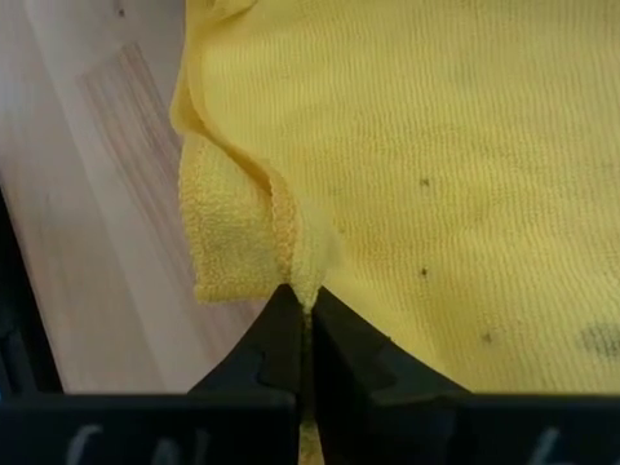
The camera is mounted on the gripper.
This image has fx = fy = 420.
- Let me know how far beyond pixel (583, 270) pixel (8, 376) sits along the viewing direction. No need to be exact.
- approx. 2 inches
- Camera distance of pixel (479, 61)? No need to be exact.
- approx. 6 inches
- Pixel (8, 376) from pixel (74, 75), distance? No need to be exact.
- approx. 5 inches
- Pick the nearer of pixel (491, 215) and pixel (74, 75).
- pixel (491, 215)
